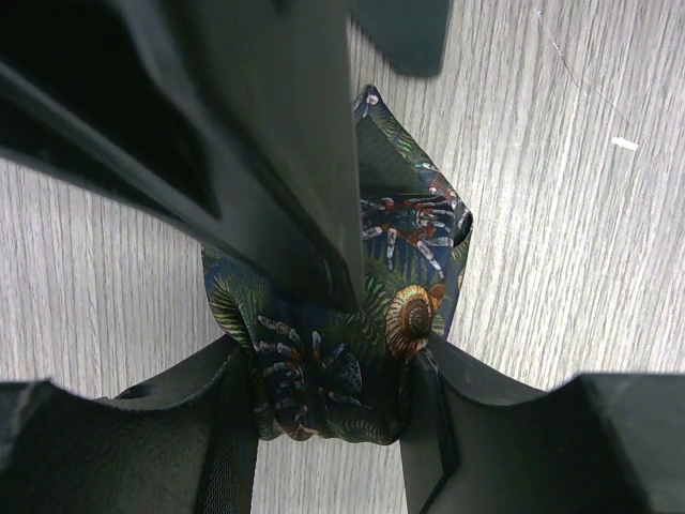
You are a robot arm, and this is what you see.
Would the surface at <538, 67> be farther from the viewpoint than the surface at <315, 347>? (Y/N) Y
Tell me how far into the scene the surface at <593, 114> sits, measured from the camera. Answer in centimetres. Approximately 13.8 cm
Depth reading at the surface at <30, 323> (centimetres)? Approximately 16.9 cm
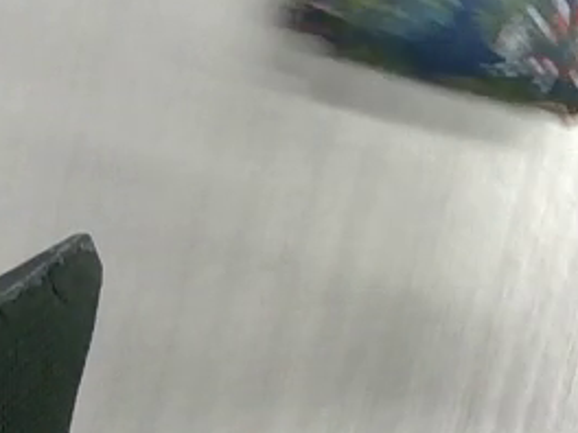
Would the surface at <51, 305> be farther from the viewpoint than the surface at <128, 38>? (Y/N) N
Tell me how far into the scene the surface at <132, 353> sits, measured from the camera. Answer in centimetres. Approximately 25.7 cm
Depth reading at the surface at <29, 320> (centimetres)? Approximately 12.5 cm
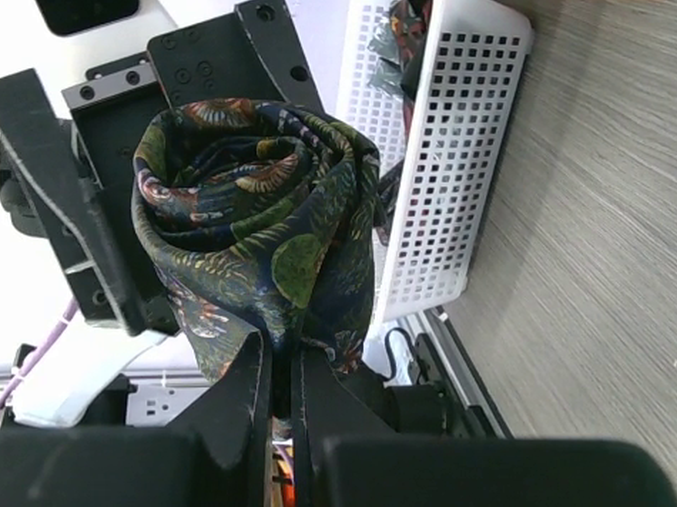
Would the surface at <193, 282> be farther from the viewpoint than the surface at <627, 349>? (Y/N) N
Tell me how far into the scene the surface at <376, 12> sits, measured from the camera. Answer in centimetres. Approximately 63.1 cm
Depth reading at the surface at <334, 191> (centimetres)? Approximately 13.0 cm
